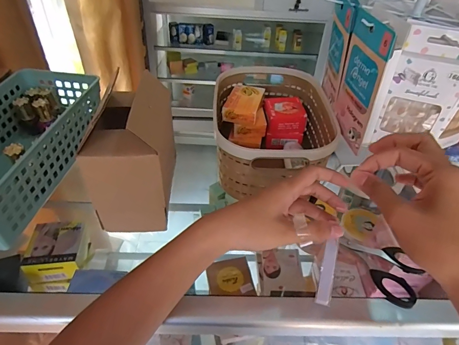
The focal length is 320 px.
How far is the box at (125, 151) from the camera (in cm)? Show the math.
Edge pixels: (145, 70), (145, 231)
Real size ≈ 19.0 cm
Apparent size = 231 - 70 = 161 px
Distance = focal length × real size / apparent size = 320 × 19.0 / 161 = 37.8 cm
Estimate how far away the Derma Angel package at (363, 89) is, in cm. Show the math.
Edge pixels: (380, 21), (350, 148)
Real size ≈ 14.6 cm
Apparent size = √((380 - 350)² + (148 - 21)²) = 130 px
Distance = focal length × real size / apparent size = 320 × 14.6 / 130 = 35.9 cm
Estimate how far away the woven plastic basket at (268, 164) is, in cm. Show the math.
Edge pixels: (239, 67), (239, 199)
Real size ≈ 19.8 cm
Apparent size = 199 - 67 = 132 px
Distance = focal length × real size / apparent size = 320 × 19.8 / 132 = 48.0 cm
